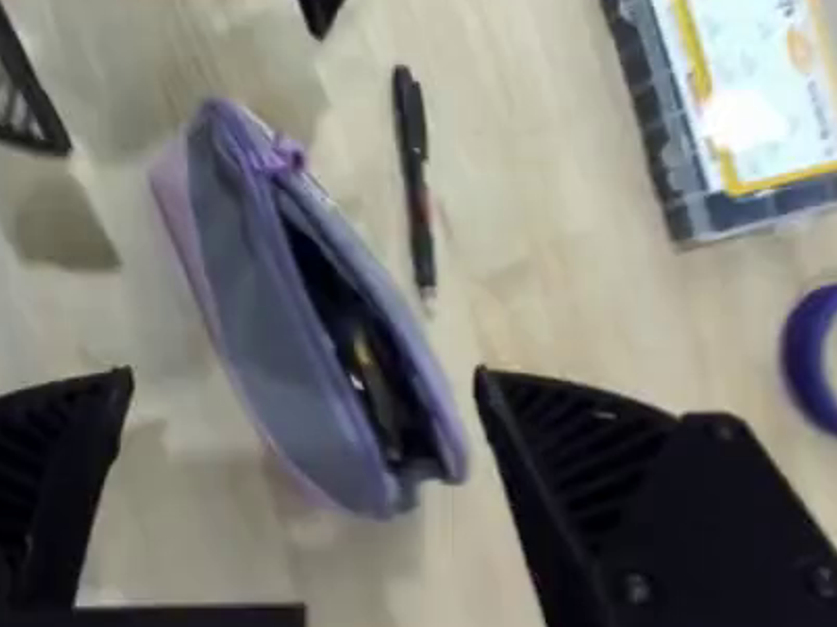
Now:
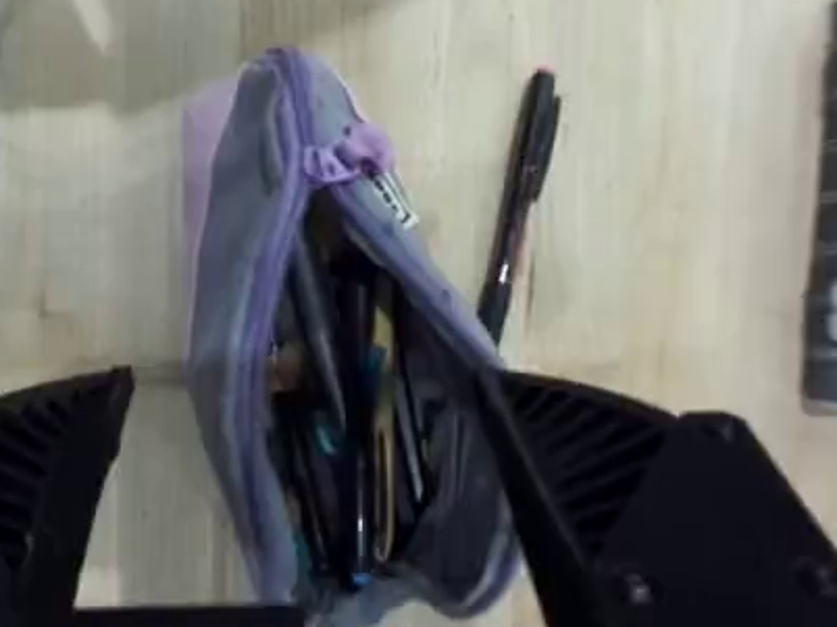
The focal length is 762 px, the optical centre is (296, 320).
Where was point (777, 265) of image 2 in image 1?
[619, 151]
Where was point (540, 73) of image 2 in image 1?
[398, 70]
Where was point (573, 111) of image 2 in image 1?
[431, 88]
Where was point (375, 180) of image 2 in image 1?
[301, 175]
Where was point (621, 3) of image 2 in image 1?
out of view
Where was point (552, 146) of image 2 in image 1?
[425, 118]
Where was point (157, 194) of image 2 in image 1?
[147, 246]
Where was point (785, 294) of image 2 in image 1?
[632, 170]
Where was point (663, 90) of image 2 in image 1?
[490, 52]
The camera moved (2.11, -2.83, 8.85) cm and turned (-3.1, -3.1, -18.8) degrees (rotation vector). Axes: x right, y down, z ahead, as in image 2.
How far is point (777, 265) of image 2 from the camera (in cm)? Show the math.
Same point in image 1: (619, 151)
Lens distortion: small
Without the rotation = (619, 151) rotated by (3.1, 3.1, 18.8) degrees = (718, 228)
Parallax in x = 718 - 777 = -59 px
Pixels from centre = 718 - 296 = 422 px
Depth = (focal length * move right - pixels from centre * move ahead) / parallax = (762 * 2.11 - 422 * 8.85) / (-59) = (1607.82 - 3734.7) / (-59) = -2126.88 / (-59) = 36.0 cm
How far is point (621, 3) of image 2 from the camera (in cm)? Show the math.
Same point in image 1: out of view, so can't triangulate
Depth by eye ≈ 34.2 cm
